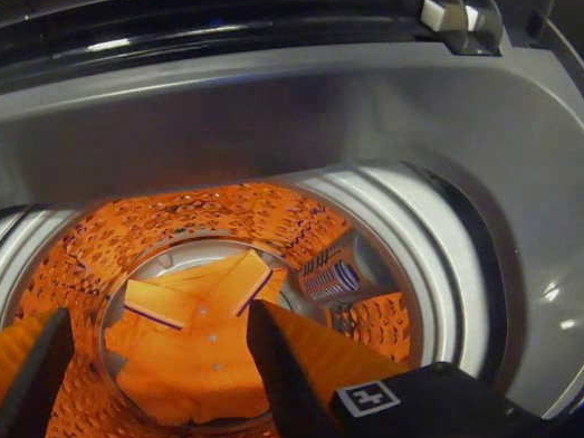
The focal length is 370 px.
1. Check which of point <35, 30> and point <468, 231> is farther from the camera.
point <468, 231>
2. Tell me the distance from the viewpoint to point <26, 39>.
0.076 m
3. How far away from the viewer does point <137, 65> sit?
0.086 m
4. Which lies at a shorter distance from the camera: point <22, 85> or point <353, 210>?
point <22, 85>
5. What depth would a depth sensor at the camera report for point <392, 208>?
0.183 m
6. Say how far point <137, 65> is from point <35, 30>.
0.038 m
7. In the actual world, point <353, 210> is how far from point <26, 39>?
0.168 m
